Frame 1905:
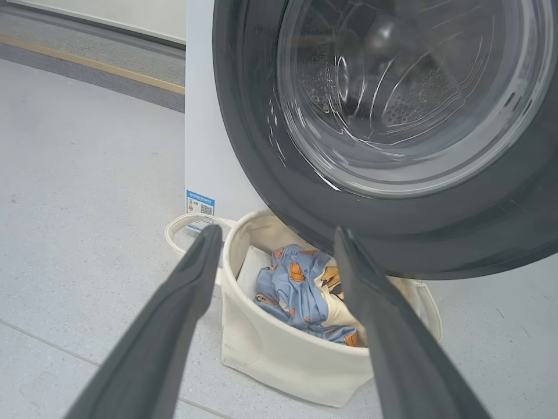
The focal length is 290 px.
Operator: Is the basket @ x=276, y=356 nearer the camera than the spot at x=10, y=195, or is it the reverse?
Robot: I'd say the basket @ x=276, y=356.
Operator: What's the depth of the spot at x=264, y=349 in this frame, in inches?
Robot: Estimated at 17.2 in.
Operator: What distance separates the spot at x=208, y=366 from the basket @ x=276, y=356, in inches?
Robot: Best guess: 6.4 in.
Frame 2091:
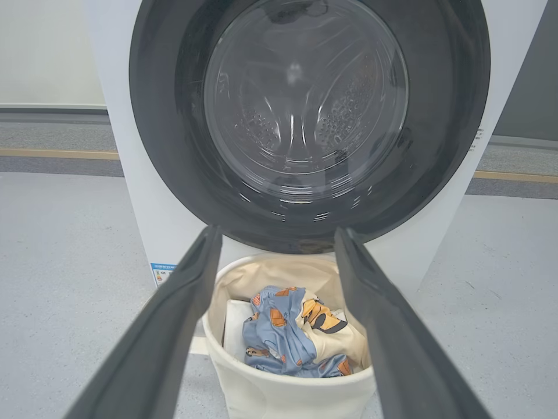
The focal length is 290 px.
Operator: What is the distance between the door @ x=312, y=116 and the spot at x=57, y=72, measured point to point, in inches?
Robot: It comes to 56.6 in.
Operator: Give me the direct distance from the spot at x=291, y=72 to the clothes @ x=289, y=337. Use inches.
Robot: Close to 15.5 in.
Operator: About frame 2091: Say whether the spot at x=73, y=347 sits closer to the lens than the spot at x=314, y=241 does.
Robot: No.
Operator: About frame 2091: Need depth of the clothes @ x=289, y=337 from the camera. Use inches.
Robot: Estimated at 17.1 in.
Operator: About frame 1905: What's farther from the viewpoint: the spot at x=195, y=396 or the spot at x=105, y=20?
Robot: The spot at x=105, y=20 is further away.
